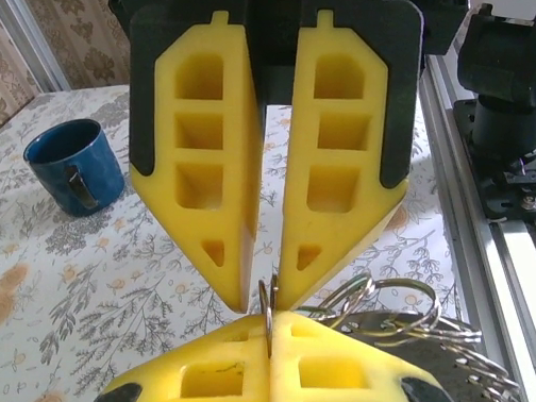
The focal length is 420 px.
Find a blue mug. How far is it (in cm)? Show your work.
Pixel: (71, 157)
Endpoints: (42, 185), (112, 151)
Span in the image = √((112 - 42)² + (185 - 151)²) = 78 px
Physical span ≈ 8.3 cm
Depth = focal length × physical span / span in the image = 420 × 8.3 / 78 = 44.7 cm
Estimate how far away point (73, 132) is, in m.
0.501
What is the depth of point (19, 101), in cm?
79.6
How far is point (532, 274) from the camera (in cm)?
32.8
